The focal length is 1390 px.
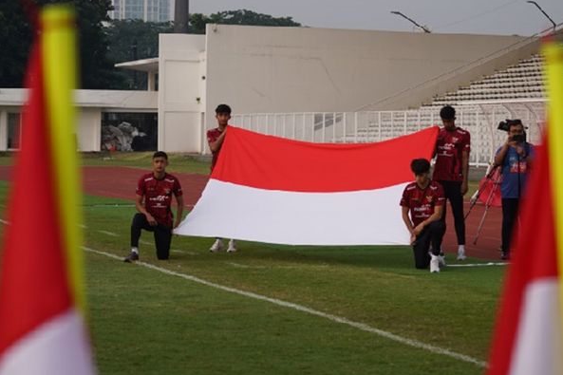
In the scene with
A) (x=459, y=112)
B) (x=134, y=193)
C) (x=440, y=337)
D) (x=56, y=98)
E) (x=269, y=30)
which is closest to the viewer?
(x=56, y=98)

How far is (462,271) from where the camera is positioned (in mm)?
14821

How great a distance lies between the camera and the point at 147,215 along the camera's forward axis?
1486 cm

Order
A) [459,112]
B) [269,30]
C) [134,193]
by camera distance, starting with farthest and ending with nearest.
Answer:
[269,30] → [459,112] → [134,193]

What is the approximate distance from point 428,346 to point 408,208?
523 cm

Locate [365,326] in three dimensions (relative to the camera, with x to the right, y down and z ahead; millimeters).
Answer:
(631, 1047, 10512)

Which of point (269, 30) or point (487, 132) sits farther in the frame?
point (269, 30)

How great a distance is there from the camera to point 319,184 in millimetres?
16206

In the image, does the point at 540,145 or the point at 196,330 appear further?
the point at 196,330

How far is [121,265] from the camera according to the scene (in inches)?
581

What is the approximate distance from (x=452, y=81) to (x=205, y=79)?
1038 cm

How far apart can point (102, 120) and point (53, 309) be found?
70.6 meters

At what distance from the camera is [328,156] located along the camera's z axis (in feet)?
53.9

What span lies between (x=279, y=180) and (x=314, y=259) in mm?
1067

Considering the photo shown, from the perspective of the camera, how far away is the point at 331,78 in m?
59.5

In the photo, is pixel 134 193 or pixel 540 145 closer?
pixel 540 145

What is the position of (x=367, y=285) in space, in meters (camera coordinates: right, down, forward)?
(0.83, 0.93, 13.30)

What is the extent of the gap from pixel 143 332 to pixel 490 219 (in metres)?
13.9

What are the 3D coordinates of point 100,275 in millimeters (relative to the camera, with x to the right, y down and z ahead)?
(-1795, 874, 13784)

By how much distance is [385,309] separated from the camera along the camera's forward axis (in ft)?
37.6

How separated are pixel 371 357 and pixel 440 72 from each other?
170ft

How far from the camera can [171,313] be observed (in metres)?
11.1

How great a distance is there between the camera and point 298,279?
13685 millimetres
